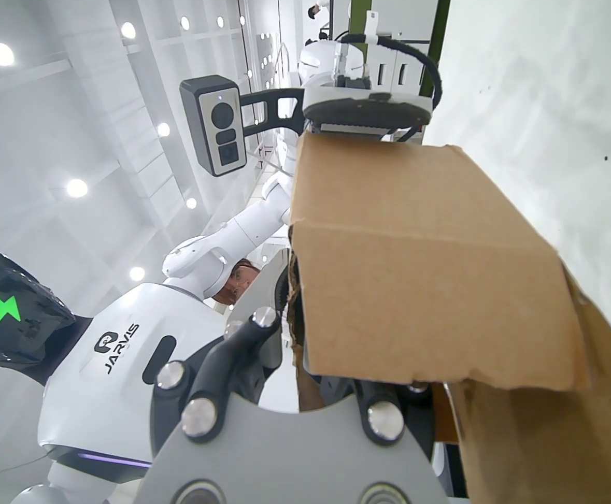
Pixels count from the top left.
Checking: how far is the spot at (41, 252) from my camera right now?
(1) 2.9 m
(2) 4.6 m
Answer: (1)
Check whether the distance from the camera to the spot at (143, 15) exceeds 2.6 m.
(1) No
(2) Yes
Answer: (2)
Who's closer to the camera, the spot at (215, 18) or the spot at (56, 261)?
(1) the spot at (215, 18)
(2) the spot at (56, 261)
Answer: (2)
What distance is the spot at (277, 281) from the camera at? (in m) Round it.
Answer: 0.1 m
The spot at (351, 386): less than 0.1 m from camera?
(1) Yes
(2) No
Answer: (1)
Is distance camera to the spot at (239, 477) smaller than 0.028 m?
(1) No
(2) Yes
Answer: (1)
